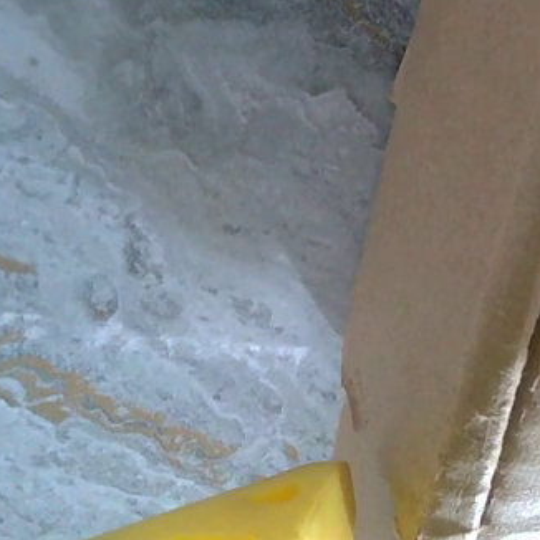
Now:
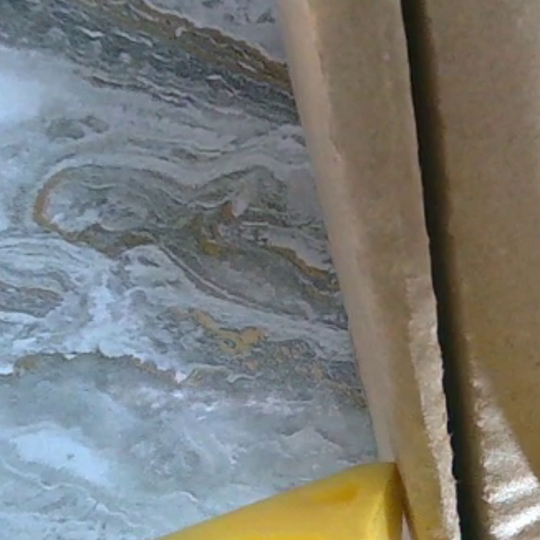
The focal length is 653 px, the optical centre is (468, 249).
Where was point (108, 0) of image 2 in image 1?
out of view
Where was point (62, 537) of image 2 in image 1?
[23, 188]
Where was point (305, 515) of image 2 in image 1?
on the gripper
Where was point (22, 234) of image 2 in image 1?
out of view
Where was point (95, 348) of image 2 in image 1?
out of view
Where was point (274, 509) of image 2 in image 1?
on the gripper
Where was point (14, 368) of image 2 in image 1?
out of view
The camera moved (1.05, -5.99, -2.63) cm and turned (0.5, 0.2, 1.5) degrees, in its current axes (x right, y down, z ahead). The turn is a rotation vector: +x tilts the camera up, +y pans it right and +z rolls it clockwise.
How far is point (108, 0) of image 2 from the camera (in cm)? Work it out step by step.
In image 1: out of view, so can't triangulate
Depth by eye ≈ 9.1 cm
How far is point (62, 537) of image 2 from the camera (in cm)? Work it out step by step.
In image 1: (23, 188)
Lens distortion: too large to triangulate
Depth by eye ≈ 12.0 cm
